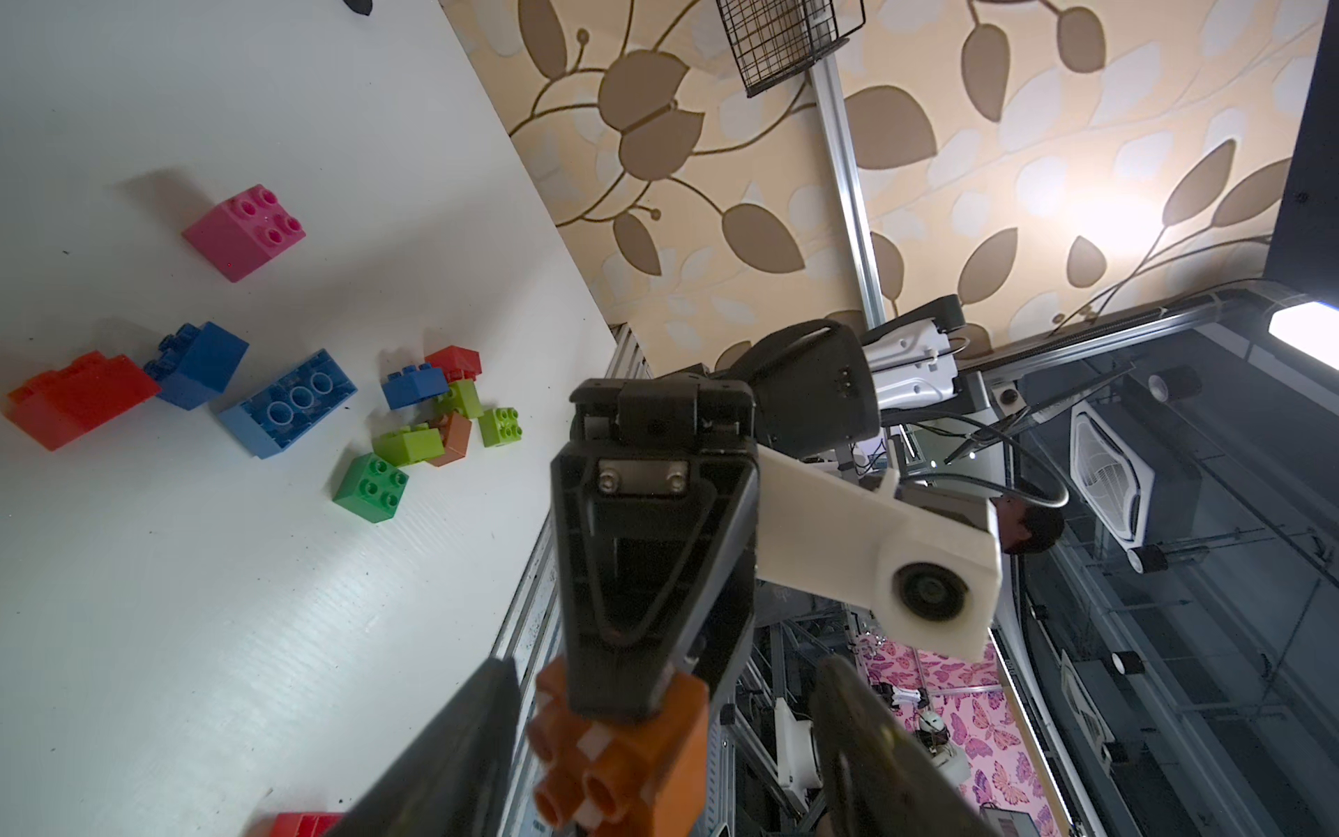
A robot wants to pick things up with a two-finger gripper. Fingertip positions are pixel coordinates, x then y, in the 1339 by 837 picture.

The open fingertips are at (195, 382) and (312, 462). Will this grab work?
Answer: No

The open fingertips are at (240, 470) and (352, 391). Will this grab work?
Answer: Yes

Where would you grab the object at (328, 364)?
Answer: [[250, 368], [317, 441]]

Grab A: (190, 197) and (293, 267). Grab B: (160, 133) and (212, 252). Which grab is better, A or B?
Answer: A

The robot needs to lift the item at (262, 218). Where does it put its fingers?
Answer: [[195, 193], [281, 280]]

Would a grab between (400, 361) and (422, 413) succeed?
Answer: Yes

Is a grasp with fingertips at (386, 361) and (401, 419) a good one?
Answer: Yes

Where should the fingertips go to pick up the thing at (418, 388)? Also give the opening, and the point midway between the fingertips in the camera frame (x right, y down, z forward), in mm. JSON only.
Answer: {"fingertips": [[391, 362], [418, 416]], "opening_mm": 43, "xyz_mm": [-205, -20, 365]}

